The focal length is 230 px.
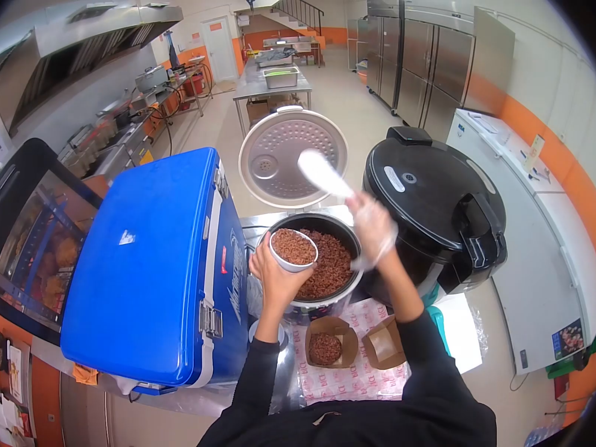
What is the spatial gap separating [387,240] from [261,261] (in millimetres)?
224

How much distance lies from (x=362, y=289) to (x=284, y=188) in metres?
0.372

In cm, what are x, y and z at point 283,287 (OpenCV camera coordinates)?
(-2.4, 10.9, 38.2)

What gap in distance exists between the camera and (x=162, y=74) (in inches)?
96.23

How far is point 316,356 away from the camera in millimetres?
503

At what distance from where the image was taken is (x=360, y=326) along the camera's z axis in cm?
58.6

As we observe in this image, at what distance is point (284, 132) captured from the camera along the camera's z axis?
18.37 inches

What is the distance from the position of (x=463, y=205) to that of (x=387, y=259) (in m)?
0.233

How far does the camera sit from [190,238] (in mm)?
337

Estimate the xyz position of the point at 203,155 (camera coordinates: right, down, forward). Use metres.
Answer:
(-0.213, -0.157, 0.476)

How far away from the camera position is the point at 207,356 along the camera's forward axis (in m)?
0.256

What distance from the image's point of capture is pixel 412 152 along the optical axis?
0.506 m

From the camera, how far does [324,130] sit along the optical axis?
0.480m

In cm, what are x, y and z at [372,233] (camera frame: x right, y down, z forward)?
(10.6, 1.4, 31.7)

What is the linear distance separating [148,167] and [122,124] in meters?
2.177

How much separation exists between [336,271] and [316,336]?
0.600 ft

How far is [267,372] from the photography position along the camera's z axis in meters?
0.353

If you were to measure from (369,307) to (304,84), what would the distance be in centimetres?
201.1
